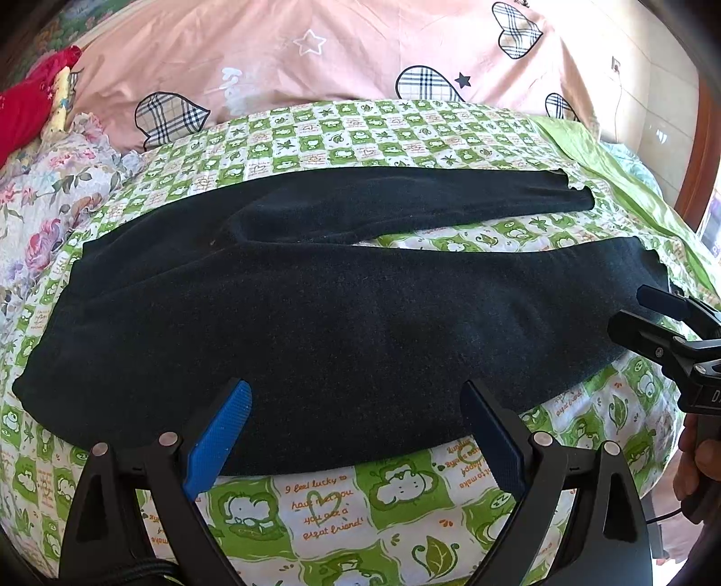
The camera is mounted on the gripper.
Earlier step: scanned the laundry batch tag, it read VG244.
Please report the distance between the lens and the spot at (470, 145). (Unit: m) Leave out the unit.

0.391

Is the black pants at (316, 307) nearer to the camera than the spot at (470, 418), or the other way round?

spot at (470, 418)

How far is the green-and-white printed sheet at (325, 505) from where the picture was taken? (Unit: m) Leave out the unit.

0.105

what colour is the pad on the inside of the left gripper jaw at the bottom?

The pad on that left jaw is blue.

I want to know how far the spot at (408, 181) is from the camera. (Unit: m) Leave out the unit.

0.292

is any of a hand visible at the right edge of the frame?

Yes, some fingers.

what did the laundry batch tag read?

The laundry batch tag read VG244.

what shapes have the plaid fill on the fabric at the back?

The plaid fill is inside heart shapes.

